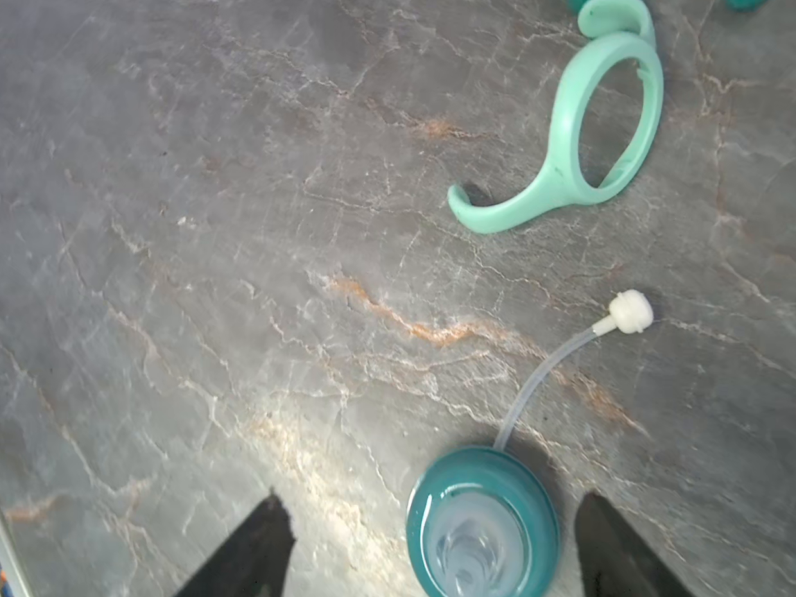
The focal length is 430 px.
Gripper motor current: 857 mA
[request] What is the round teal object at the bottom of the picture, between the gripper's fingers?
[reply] A lid, seemingly for a cup
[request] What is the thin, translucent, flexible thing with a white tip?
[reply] It is a straw or tube with a small white weighted end.
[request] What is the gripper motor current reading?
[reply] 857 mA
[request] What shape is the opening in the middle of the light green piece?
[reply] The opening is an oval.
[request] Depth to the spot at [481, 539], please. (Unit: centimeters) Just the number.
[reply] 18.0
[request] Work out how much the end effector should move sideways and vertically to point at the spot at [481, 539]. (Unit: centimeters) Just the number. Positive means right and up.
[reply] [+2.1, -8.3]
